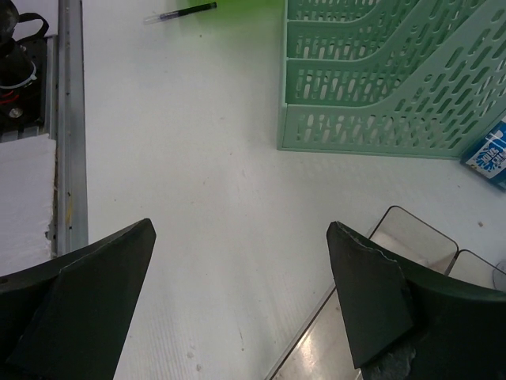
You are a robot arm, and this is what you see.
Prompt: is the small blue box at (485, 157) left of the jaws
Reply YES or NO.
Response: NO.

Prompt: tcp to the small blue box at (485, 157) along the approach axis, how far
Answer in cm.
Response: 19.9 centimeters.

